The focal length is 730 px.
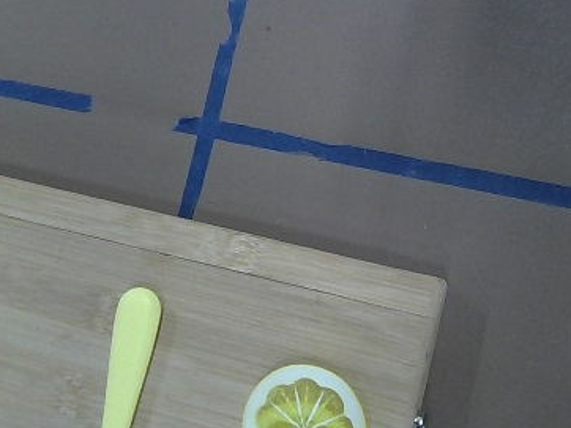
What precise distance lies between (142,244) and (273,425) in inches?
4.42

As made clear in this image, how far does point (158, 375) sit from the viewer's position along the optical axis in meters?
0.363

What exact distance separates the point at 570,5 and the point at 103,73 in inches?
9.73

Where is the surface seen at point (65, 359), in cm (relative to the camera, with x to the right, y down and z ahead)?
(-11.0, 7.3, 38.2)

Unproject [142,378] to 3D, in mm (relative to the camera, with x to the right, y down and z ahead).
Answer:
(-69, 80, 363)

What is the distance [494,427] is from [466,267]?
7.4 cm

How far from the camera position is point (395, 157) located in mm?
353

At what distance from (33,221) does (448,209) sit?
21.6 cm

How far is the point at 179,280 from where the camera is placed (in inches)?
14.38

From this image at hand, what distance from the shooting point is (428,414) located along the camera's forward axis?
13.19 inches

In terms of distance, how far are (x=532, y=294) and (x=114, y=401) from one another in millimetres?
207

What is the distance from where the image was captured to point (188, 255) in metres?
0.366

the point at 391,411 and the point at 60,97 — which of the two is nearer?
the point at 391,411

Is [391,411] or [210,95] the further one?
[210,95]

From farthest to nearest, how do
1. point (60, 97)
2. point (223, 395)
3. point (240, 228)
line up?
point (60, 97) → point (240, 228) → point (223, 395)

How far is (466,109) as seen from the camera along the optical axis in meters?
0.343

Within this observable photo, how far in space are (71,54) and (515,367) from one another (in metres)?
0.290

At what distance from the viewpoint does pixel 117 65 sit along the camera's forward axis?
1.345 ft

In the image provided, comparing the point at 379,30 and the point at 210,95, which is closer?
the point at 379,30

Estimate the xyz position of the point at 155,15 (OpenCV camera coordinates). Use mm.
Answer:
(-70, -108, 405)

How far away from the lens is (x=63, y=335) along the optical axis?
1.259 ft

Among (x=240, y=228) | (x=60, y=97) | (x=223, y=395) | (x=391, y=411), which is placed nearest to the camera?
(x=391, y=411)

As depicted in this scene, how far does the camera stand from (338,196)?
1.182 ft
